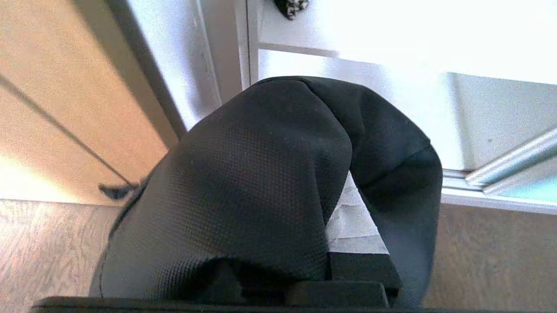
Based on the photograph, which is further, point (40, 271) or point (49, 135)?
point (40, 271)

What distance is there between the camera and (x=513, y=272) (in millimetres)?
922

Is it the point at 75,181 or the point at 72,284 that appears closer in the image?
the point at 75,181

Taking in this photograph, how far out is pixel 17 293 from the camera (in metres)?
0.790

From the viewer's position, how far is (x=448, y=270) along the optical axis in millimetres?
909

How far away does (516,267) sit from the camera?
932mm

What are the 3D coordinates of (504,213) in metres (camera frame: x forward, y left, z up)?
(1.014, -0.814, -0.195)

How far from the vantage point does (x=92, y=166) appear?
1.675ft

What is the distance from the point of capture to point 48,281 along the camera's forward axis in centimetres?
80.7

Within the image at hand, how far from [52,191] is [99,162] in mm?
274

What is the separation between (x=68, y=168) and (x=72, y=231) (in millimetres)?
479

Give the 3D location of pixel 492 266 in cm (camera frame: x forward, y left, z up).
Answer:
(92.7, -70.4, -35.5)

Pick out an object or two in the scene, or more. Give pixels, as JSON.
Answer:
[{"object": "black fabric bag", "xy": [260, 182]}]

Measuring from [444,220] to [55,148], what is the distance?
3.618 ft

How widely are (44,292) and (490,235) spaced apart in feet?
4.661

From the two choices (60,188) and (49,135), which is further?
(60,188)

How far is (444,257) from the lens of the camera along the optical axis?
36.48 inches

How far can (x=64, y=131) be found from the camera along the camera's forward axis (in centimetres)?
41.3
